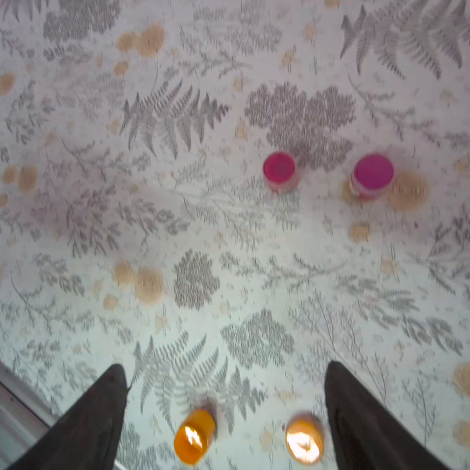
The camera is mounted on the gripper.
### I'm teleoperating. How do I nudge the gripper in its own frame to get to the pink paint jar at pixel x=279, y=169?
Right: 5.2 centimetres / up: 2.3 centimetres / forward: 19.4 centimetres.

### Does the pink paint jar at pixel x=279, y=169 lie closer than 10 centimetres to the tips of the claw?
No.

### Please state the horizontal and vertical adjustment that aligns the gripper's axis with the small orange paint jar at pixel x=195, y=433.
Left: 2.8 centimetres / down: 18.2 centimetres.

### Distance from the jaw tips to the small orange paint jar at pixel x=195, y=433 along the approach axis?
7.9 centimetres.

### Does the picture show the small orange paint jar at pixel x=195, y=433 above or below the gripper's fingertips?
Below.

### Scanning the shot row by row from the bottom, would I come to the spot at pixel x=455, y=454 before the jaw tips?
Yes.

